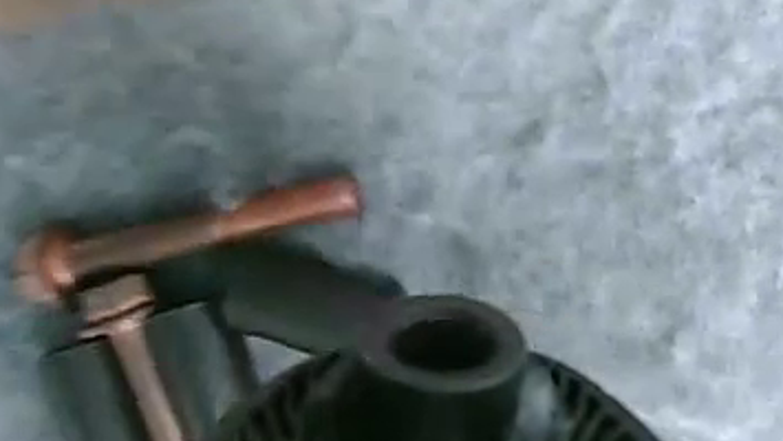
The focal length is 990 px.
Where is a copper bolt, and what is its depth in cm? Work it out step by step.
Position in the image: (58, 261)
Endpoints: (16, 274), (354, 180)
Apparent size = √((354 - 16)² + (274 - 180)²) = 351 px
Actual size ≈ 7.5 cm
Distance from the camera = focal length · actual size / apparent size = 990 · 7.5 / 351 = 21.2 cm
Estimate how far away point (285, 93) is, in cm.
20.3
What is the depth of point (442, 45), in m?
0.195
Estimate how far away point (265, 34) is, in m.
0.203
